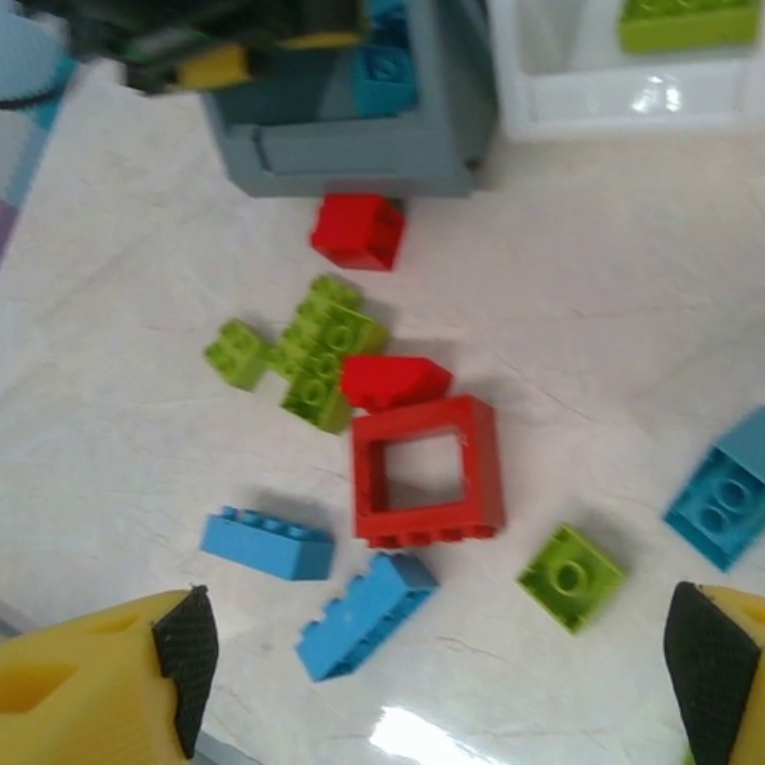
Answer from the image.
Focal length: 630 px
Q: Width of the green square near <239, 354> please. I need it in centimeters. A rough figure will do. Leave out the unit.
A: 4
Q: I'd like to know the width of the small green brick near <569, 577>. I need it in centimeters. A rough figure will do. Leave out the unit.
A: 3
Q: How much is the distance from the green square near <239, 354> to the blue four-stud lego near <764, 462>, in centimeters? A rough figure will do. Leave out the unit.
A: 28
